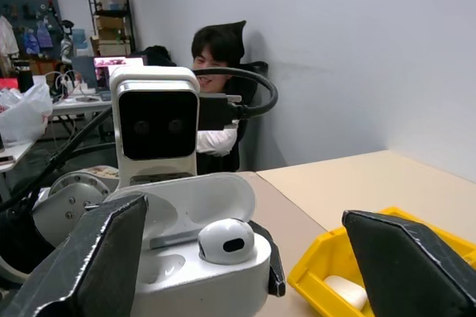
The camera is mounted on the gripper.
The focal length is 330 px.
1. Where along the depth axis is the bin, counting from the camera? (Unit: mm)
It's 325 mm away.
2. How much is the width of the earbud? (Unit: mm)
About 18 mm across.
